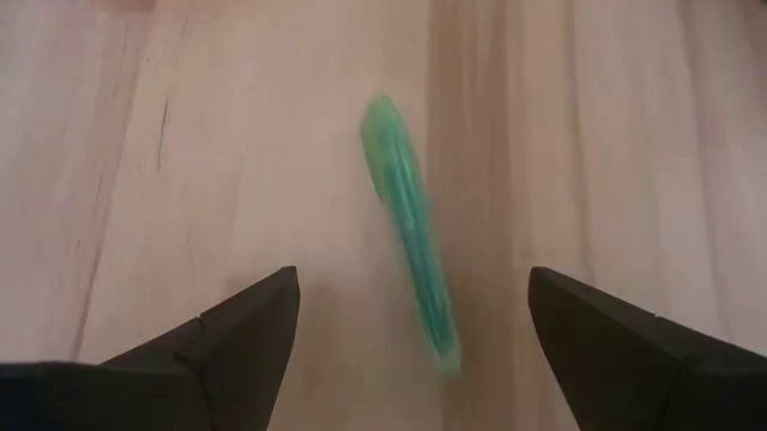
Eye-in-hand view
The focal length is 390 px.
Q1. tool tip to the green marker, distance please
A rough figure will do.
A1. 0.02 m.

